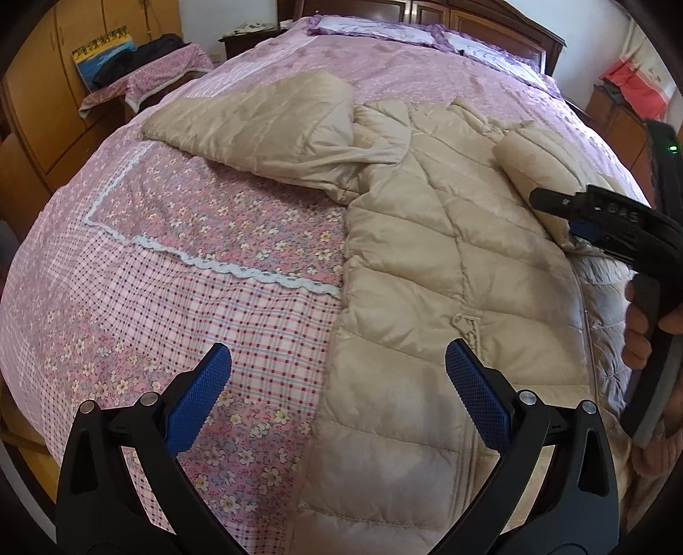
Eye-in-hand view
Relative to the camera, the spot at (360, 62) sits at a depth of 52.1 cm.
The camera's distance to the spot at (486, 97) comes out to 45.0 cm.
The depth of the spot at (430, 131) is 25.0 cm.
The spot at (432, 87) sits 42.6 cm from the camera.
From the viewpoint of this photo, the spot at (271, 351) is 14.3 cm away.
